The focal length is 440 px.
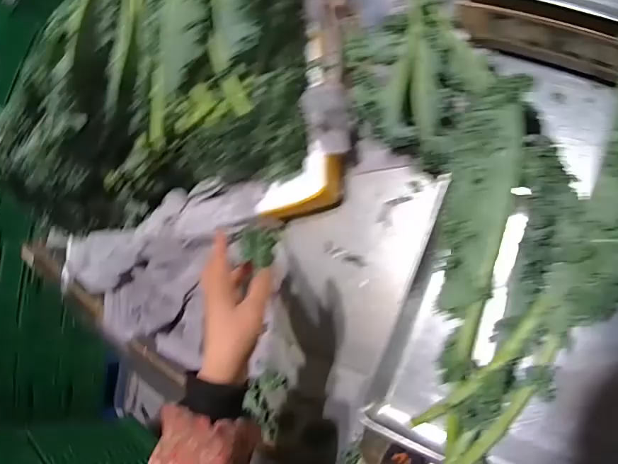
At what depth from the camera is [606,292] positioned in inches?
9.71

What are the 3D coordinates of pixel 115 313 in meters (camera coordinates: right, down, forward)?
(-0.361, 0.153, 0.745)

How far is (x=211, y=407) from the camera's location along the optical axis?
342 mm

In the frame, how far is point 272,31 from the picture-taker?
1.537 feet

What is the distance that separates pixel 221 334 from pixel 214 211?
0.238 metres

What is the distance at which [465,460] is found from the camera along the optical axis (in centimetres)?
29.9

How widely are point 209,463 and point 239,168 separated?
340 mm

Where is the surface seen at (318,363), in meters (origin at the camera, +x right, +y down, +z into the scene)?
(0.009, 0.165, 0.532)

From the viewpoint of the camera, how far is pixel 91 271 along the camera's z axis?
705 millimetres

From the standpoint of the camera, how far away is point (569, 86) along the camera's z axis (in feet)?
1.362

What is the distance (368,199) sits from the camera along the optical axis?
1.718 ft

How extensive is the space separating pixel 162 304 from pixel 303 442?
29.7 centimetres

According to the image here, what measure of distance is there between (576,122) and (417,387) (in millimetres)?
333

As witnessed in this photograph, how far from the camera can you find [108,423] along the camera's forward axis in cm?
179.3

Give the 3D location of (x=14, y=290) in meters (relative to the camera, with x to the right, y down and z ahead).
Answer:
(-1.063, 0.222, 1.293)

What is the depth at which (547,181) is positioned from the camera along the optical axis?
28.8cm
